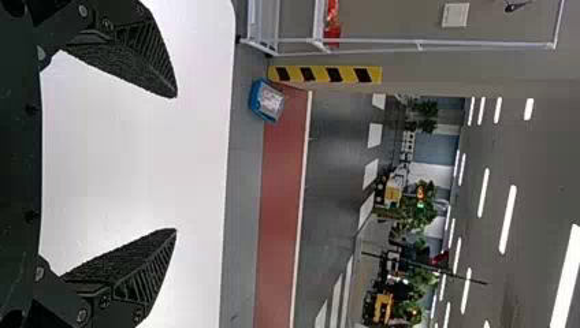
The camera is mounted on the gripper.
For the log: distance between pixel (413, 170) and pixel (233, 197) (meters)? 11.97 m.
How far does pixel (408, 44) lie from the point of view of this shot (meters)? 1.72 m.
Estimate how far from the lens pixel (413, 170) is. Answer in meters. 12.53 m.
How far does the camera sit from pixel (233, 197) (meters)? 1.96 m.
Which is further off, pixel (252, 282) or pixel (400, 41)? Pixel (252, 282).
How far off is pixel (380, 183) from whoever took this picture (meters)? 8.76 m.
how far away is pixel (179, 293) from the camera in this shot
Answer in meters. 0.42 m.
